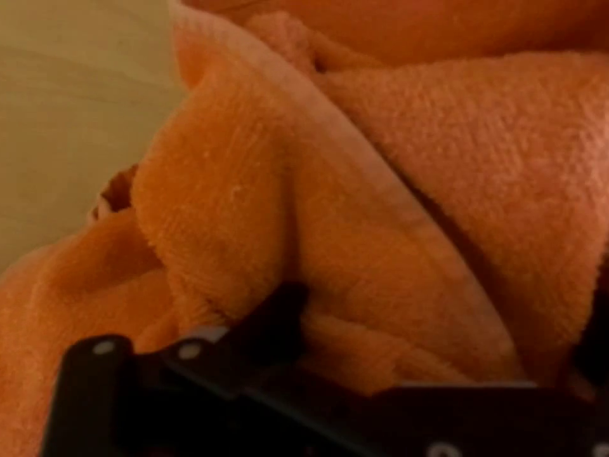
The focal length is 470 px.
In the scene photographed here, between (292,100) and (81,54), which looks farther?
(81,54)

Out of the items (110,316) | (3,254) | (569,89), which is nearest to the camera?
(569,89)

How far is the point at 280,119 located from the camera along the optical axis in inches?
4.50

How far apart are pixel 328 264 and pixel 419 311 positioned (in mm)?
26

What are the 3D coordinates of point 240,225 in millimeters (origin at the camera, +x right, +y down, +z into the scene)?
(-17, -1, 124)

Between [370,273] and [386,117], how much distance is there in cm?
3.9

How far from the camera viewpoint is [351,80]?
11.4cm

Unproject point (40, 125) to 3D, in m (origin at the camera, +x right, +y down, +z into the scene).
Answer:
(-0.108, -0.042, 0.196)

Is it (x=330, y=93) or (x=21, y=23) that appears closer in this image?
(x=330, y=93)

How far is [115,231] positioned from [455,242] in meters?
0.12

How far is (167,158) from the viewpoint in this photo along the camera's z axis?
126mm

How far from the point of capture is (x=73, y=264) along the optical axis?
16.5 centimetres

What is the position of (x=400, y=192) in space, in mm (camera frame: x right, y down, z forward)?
(23, -9, 109)

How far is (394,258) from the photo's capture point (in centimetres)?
11.4

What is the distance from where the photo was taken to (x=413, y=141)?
0.11 metres

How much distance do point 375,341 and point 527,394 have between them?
38mm

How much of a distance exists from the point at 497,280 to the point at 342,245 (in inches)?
1.53

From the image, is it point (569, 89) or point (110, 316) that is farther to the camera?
point (110, 316)

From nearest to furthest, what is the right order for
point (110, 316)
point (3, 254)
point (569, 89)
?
point (569, 89) → point (110, 316) → point (3, 254)

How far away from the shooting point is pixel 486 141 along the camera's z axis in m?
0.10

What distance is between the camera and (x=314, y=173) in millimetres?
116

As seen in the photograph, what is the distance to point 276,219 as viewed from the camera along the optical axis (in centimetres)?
12.4

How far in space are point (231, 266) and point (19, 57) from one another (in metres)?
0.13
